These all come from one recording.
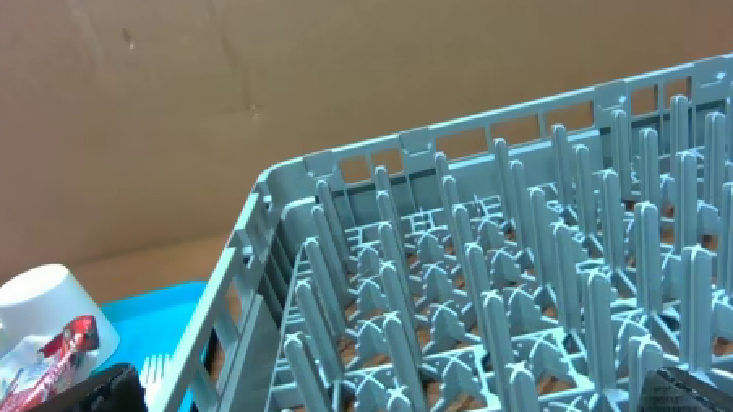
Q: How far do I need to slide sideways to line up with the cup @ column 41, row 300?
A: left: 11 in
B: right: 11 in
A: A
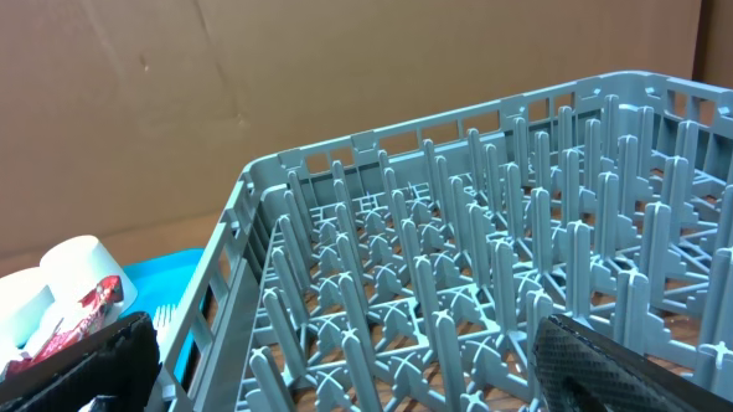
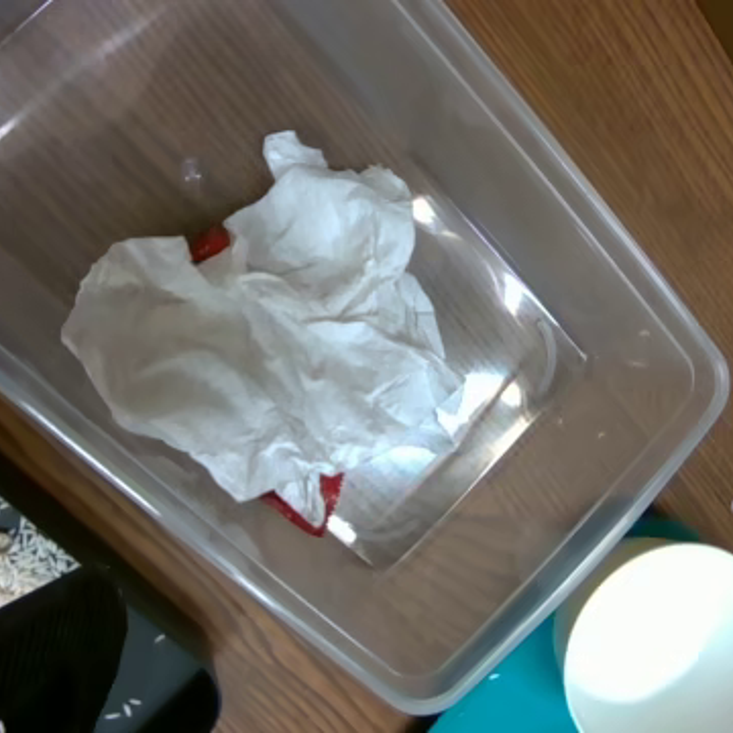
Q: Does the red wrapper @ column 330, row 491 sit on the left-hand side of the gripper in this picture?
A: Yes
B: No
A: A
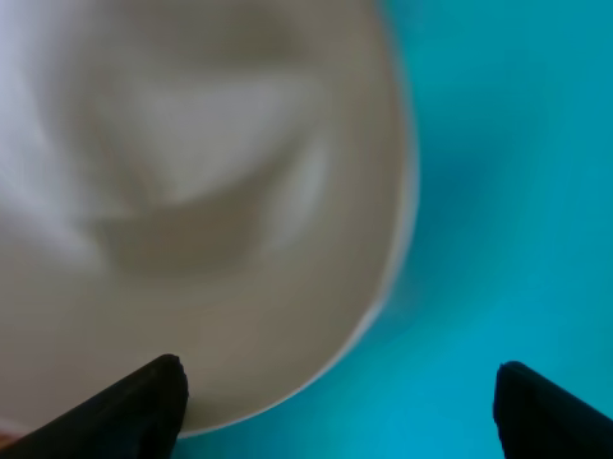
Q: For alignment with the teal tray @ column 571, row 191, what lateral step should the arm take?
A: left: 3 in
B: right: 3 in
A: B
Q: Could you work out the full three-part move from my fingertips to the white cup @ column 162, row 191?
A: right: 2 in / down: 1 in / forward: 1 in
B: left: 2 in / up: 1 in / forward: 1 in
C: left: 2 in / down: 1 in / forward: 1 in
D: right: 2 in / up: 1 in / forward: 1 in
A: B
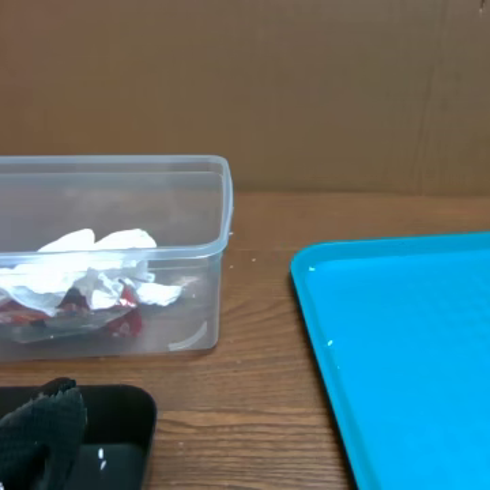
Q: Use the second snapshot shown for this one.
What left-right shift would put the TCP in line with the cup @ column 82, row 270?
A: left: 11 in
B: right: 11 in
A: A
